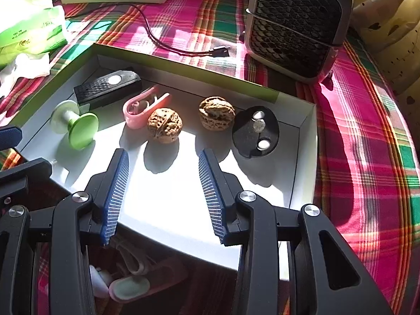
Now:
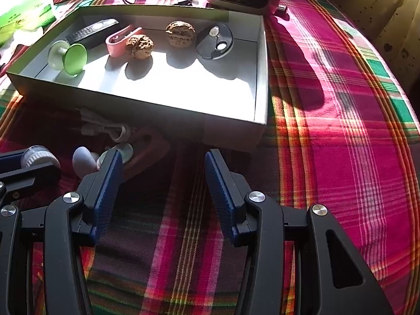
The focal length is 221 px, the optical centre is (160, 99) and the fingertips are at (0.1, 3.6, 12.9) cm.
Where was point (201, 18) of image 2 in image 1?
[243, 93]
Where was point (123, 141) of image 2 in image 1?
[139, 275]
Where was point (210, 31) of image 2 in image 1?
[253, 117]
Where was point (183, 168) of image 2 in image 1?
[198, 290]
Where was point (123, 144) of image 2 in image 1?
[139, 277]
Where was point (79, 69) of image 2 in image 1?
[87, 140]
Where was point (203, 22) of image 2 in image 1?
[244, 98]
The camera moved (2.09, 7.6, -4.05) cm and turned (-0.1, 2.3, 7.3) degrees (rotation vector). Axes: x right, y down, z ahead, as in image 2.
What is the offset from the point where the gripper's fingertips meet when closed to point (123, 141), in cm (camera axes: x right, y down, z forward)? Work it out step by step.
Same point in image 1: (139, 275)
Lens distortion: too large to triangulate
Depth by eye ≈ 13.9 cm
Right of the camera = (x - centre x) · depth / focal length = (123 - 160) · 13.9 / 221 = -2.3 cm
Down from the camera = (y - centre y) · depth / focal length = (141 - 99) · 13.9 / 221 = 2.6 cm
Offset = (right, down, depth) - fingertips = (-2.3, 2.6, 13.9) - (0.1, 3.6, 12.9) = (-2.4, -1.0, 1.0) cm
Is that point where the fingertips would close? maybe
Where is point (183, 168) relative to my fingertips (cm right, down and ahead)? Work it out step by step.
Same point in image 1: (198, 290)
Lens distortion: too large to triangulate
Depth by eye ≈ 14.5 cm
Right of the camera ≈ 1.5 cm
Down from the camera ≈ 4.7 cm
Offset = (right, down, depth) - fingertips = (1.5, 4.7, 14.5) - (0.1, 3.6, 12.9) = (1.4, 1.1, 1.6) cm
Is that point where the fingertips would close? maybe
